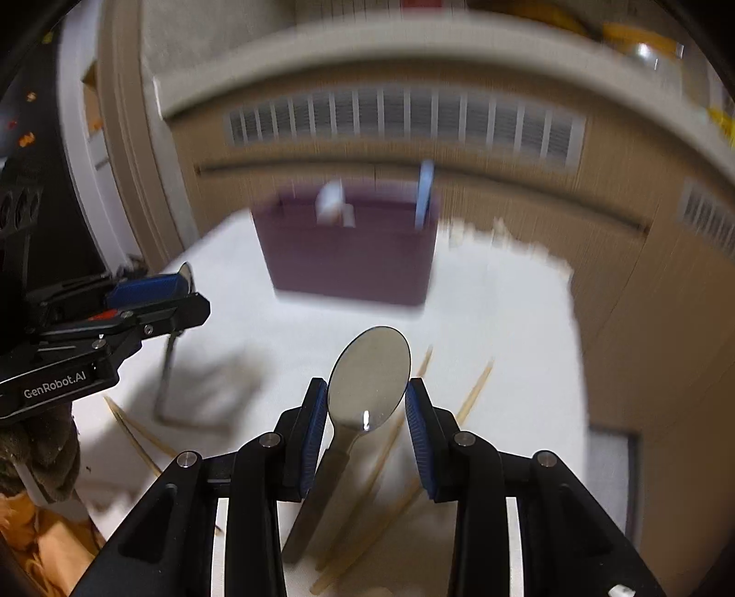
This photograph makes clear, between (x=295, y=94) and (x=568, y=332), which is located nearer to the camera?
(x=568, y=332)

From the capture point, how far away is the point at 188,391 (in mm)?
230

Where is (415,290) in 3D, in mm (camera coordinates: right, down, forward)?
(47, -21, 269)

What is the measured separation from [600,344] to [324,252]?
518 millimetres

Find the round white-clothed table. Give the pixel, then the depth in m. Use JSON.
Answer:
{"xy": [505, 321], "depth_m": 0.285}

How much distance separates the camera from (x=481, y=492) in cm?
5.4

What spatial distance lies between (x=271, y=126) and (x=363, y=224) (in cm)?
32.1

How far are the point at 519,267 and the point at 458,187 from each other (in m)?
0.141

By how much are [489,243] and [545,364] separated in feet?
0.704

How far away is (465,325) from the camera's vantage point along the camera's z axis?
28.4cm

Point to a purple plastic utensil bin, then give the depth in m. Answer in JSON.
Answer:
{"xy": [351, 259], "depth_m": 0.260}

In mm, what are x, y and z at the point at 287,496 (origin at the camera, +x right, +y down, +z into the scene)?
(-21, 49, 62)

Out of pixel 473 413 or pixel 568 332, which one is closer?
pixel 473 413

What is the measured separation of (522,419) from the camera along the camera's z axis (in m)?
0.203

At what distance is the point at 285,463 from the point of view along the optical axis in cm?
7.0

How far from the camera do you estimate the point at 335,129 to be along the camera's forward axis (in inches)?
14.07

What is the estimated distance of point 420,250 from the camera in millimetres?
238

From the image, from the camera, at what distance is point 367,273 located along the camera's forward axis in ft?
0.877

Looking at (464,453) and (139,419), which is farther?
(139,419)
